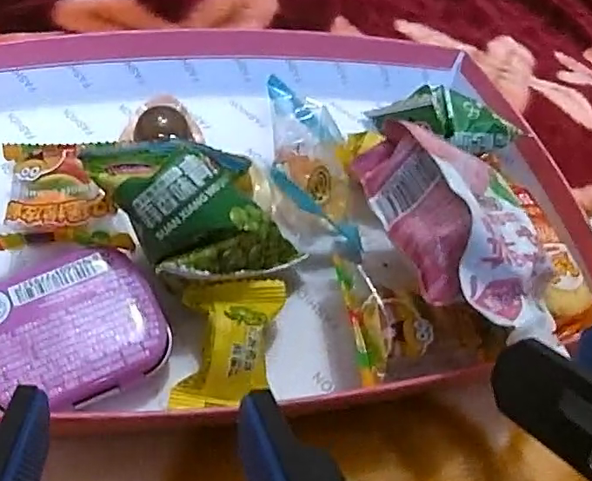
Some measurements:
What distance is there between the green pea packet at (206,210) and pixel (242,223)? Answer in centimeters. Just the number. 1.2
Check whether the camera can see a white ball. No.
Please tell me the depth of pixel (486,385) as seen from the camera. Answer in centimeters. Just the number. 18.9
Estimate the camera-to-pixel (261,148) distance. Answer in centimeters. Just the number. 23.4
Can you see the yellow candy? Yes.
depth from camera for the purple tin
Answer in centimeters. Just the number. 14.3
